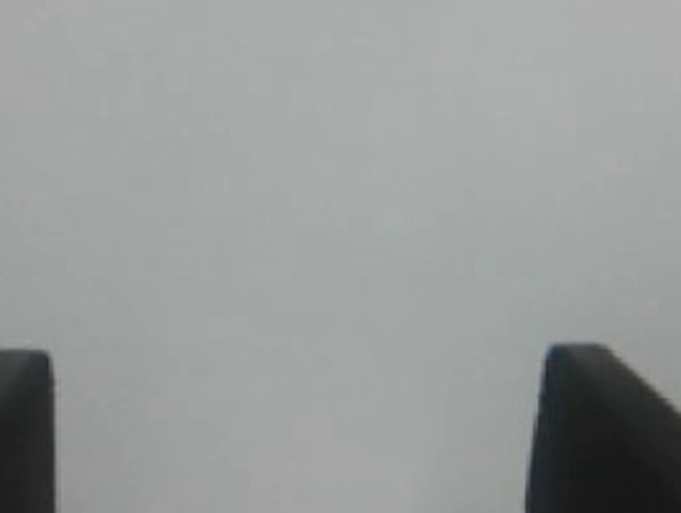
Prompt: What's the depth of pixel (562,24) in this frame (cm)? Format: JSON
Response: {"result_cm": 39.6}

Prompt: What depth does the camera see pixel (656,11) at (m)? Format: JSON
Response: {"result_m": 0.399}

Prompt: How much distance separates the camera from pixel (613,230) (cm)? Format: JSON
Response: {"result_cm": 36.6}

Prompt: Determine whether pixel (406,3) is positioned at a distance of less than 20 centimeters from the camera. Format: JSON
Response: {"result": false}

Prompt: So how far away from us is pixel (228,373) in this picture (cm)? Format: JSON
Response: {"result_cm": 34.5}

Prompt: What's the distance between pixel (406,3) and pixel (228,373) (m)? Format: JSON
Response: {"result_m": 0.133}

